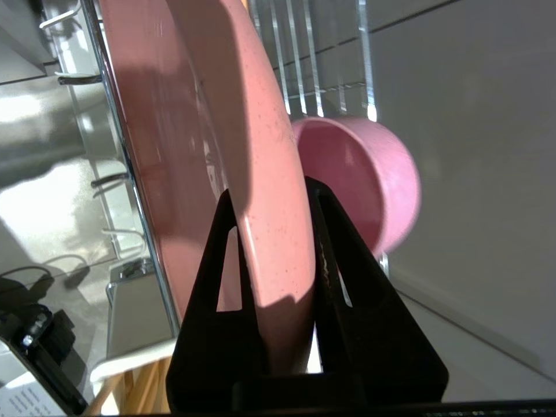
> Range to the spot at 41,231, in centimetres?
approximately 72.9cm
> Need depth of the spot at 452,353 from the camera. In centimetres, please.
approximately 44.5cm
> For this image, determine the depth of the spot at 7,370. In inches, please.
approximately 20.1in
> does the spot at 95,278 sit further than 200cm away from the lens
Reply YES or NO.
NO
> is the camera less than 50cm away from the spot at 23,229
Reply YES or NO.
NO
